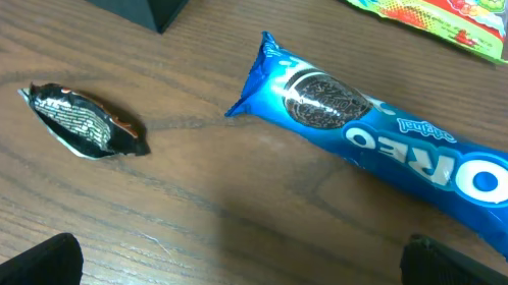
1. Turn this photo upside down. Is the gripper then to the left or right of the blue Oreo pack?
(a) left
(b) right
(b) right
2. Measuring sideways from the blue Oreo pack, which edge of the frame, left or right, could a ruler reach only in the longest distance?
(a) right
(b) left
(b) left
